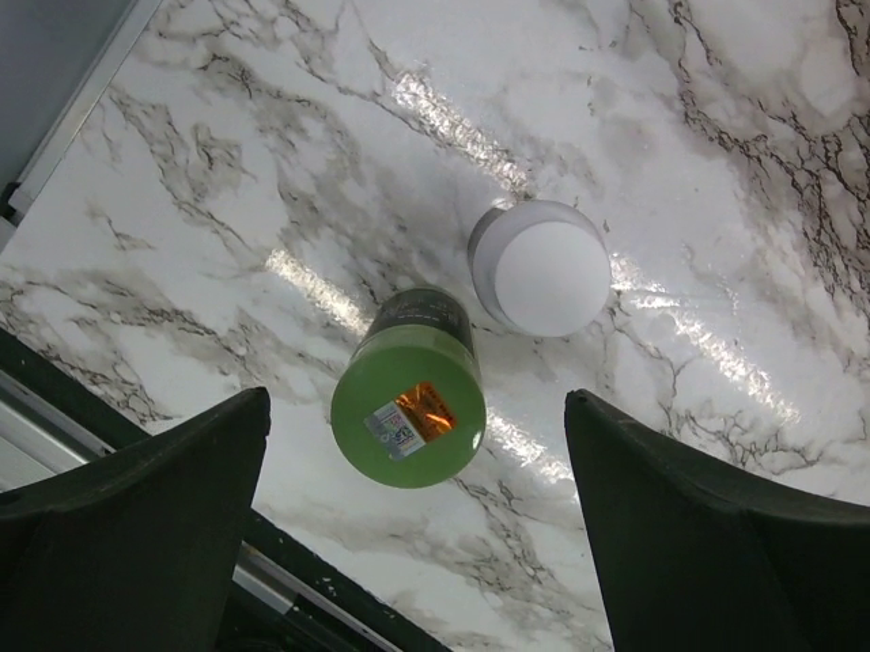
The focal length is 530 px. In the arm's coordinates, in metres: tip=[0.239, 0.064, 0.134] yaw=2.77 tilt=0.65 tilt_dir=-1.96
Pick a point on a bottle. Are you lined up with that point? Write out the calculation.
Bottle: pixel (408, 408)
Where the gripper would land if it went straight down: (417, 382)
Gap right in the picture ≈ -0.003 m
Gap up in the picture ≈ -0.008 m
Picture right, in the arm's axes = (cos(yaw), sin(yaw)) = (cos(2.77), sin(2.77)) = (-0.932, 0.363)
Picture up, in the arm's axes = (-sin(yaw), cos(yaw)) = (-0.363, -0.932)
Move = gap right × picture right + gap up × picture up = -0.003 × (-0.932, 0.363) + (-0.008) × (-0.363, -0.932) = (0.006, 0.006) m
Target = tip + move = (0.239, 0.064) + (0.006, 0.006) = (0.245, 0.070) m
Distance to move = √(0.006² + 0.006²) = 0.008 m
Lined up (within 0.02 m)? 0.008 < 0.02, so yes
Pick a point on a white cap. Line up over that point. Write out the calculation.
White cap: pixel (544, 268)
Where the gripper would land if it went straight down: (417, 382)
Gap right in the picture ≈ 0.041 m
Gap up in the picture ≈ 0.033 m
Picture right, in the arm's axes = (cos(yaw), sin(yaw)) = (cos(2.77), sin(2.77)) = (-0.932, 0.363)
Picture up, in the arm's axes = (-sin(yaw), cos(yaw)) = (-0.363, -0.932)
Move = gap right × picture right + gap up × picture up = 0.041 × (-0.932, 0.363) + 0.033 × (-0.363, -0.932) = (-0.050, -0.016) m
Target = tip + move = (0.239, 0.064) + (-0.050, -0.016) = (0.189, 0.048) m
Distance to move = √((-0.050)² + (-0.016)²) = 0.052 m
Lined up before the move (within 0.02 m)? 0.052 ≥ 0.02, so no
